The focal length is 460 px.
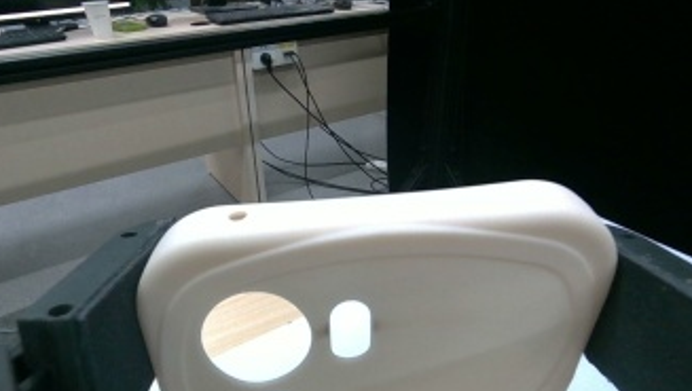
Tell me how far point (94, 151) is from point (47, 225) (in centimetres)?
66.4

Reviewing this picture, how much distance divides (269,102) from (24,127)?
2.514ft

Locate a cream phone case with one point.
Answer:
(434, 282)

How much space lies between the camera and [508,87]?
50.69 inches

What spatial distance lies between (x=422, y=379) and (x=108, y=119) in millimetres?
1547

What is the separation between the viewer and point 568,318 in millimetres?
85

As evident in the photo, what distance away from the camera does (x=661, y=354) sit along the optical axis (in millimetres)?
74

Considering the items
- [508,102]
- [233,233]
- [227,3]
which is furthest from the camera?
[227,3]

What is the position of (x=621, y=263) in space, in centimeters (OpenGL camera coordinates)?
(4.9, -1.2, -8.3)

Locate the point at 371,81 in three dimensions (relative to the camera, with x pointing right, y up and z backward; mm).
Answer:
(101, 461, -1872)

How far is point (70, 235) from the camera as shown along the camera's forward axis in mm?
1776

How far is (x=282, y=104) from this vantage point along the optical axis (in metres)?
1.693

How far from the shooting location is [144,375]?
3.11 inches

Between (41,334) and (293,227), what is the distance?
0.039 metres

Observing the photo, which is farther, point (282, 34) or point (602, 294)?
point (282, 34)

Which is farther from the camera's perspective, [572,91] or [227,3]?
[227,3]

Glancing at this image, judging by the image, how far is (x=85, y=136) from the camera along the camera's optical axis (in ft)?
4.565

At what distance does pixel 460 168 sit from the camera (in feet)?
5.081
